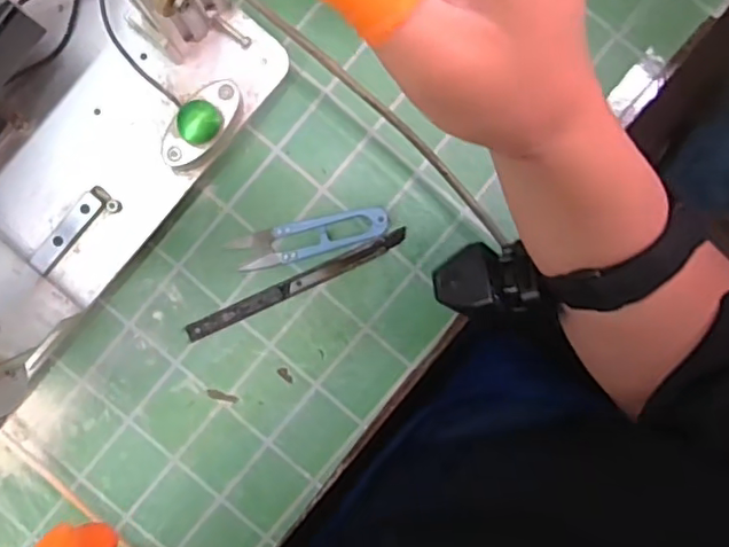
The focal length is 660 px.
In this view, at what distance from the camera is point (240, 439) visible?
16.59 inches

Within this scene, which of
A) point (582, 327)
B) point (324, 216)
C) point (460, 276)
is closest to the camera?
point (460, 276)

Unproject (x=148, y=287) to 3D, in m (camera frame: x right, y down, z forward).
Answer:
(-0.138, 0.009, 0.408)

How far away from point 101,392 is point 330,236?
0.177 meters

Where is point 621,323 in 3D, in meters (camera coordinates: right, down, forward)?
(0.129, 0.025, 0.353)

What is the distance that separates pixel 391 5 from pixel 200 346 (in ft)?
0.947

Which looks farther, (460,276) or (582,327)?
(582,327)

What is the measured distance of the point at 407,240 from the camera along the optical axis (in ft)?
1.368

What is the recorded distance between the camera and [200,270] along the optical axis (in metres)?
0.410

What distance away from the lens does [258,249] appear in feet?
1.344

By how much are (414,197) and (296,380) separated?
0.137 meters

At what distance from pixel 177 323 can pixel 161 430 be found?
0.070 meters

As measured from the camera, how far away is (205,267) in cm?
41.0

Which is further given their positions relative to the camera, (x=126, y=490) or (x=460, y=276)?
(x=126, y=490)

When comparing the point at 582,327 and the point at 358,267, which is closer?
the point at 582,327

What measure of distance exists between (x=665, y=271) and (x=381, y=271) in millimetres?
170

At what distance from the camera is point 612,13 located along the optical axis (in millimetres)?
425

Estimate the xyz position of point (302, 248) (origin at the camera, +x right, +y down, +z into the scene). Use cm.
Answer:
(-4.0, -1.6, 41.1)

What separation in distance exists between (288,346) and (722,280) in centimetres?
23.7

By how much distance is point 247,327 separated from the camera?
416 millimetres

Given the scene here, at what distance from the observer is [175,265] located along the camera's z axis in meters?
0.407

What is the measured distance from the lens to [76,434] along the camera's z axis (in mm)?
413

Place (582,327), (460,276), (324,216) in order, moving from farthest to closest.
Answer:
(324,216) > (582,327) > (460,276)
